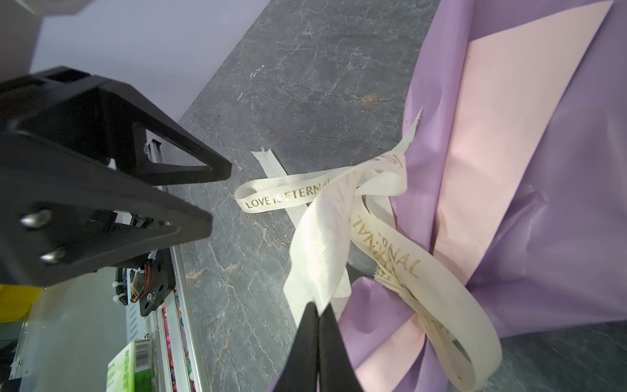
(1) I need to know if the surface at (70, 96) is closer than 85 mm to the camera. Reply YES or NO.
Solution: NO
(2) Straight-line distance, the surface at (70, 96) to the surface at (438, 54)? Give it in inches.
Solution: 8.7 in
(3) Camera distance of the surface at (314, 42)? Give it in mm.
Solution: 357 mm
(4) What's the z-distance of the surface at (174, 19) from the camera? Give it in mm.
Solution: 458 mm
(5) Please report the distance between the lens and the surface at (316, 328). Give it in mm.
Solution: 76 mm
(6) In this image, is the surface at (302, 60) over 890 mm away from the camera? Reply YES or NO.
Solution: NO
